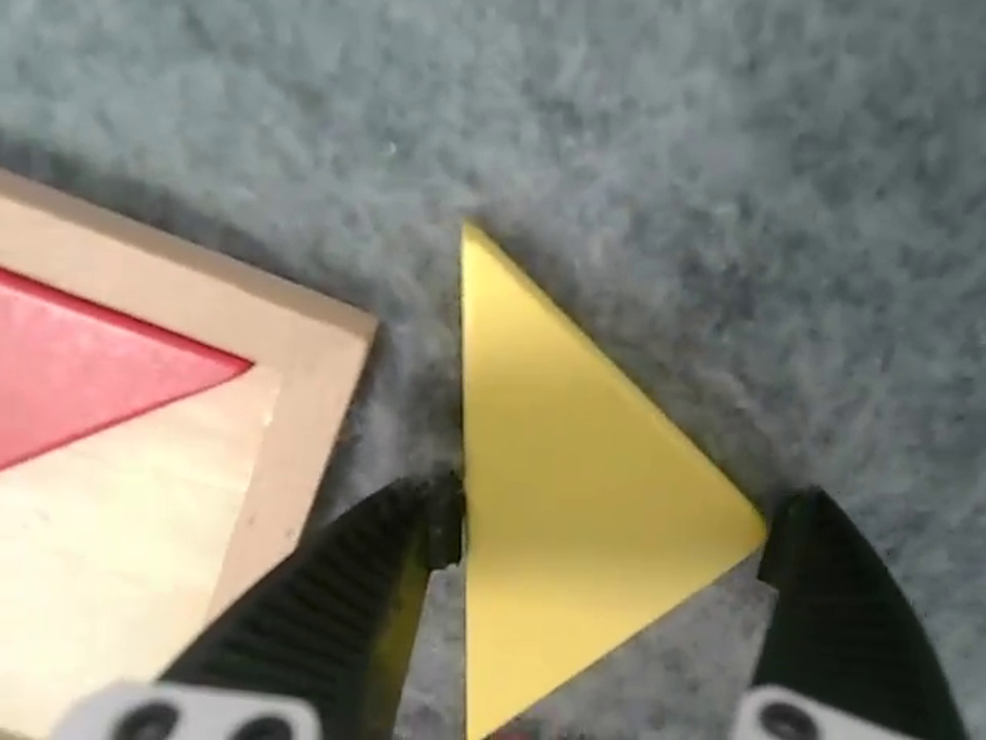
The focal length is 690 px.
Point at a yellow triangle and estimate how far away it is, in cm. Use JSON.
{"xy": [604, 520], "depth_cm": 10.9}
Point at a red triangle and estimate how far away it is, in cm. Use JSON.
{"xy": [83, 369], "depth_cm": 9.5}
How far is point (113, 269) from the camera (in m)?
0.09
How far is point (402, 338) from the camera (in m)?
0.10
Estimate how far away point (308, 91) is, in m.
0.09
